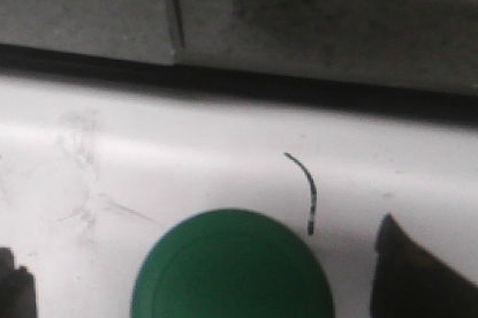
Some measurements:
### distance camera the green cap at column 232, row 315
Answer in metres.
0.104

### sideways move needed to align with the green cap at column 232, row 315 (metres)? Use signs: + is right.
0.005

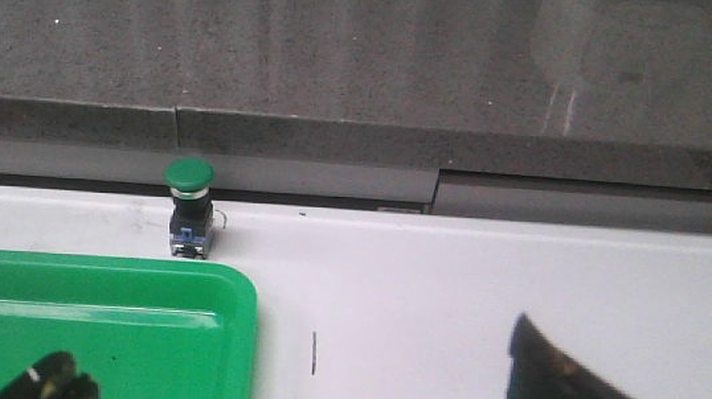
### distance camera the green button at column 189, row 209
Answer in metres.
0.500

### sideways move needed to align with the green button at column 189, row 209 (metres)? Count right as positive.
-0.078

